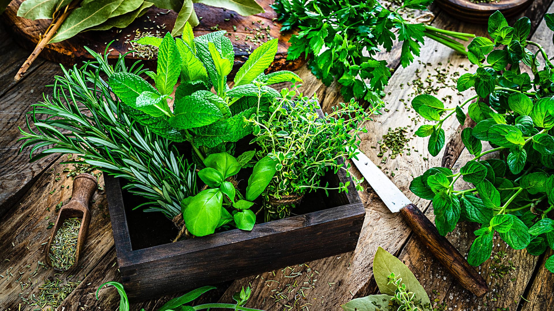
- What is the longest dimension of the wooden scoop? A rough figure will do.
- 4 inches
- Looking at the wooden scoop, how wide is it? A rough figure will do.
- 1 inch
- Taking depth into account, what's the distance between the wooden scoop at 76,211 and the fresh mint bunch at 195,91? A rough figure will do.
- 8 inches
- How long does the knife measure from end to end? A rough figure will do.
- 8 inches
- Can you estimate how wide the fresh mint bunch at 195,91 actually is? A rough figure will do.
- 6 inches
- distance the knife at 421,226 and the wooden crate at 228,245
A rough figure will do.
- 8 inches
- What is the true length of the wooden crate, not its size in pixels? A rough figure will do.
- 9 inches
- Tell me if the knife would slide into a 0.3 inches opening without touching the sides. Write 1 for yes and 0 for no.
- 0
